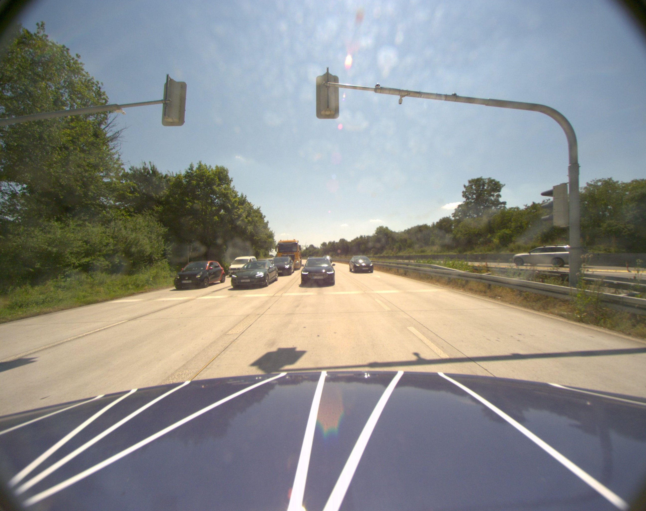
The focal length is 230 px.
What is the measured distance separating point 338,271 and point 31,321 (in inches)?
757

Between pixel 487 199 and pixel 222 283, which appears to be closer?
pixel 222 283

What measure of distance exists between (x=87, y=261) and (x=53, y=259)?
116 centimetres

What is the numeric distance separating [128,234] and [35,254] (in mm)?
5458

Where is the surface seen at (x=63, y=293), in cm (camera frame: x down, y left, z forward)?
(164, 1225, 1065)

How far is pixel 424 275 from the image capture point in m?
14.9

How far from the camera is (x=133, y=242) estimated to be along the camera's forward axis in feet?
50.3

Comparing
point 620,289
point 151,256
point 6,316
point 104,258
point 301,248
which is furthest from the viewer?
point 301,248

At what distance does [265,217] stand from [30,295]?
137ft

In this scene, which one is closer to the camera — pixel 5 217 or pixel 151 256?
pixel 5 217

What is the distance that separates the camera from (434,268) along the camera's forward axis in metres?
12.6

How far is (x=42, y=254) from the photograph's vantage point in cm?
1061

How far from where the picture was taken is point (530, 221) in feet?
90.9

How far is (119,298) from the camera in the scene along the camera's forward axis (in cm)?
1110

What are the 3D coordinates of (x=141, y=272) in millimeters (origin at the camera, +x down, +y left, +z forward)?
(1051, 12995, 16144)

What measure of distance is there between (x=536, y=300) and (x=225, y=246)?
1242 inches

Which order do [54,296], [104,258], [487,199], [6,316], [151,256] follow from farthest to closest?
[487,199] → [151,256] → [104,258] → [54,296] → [6,316]

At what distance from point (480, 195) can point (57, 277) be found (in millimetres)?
49824

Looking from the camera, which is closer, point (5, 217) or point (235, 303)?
point (235, 303)

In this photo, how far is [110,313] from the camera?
792cm

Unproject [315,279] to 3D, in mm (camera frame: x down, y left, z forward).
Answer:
(1090, 423, 11379)

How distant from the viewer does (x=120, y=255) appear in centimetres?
1442

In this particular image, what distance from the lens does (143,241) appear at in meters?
17.4
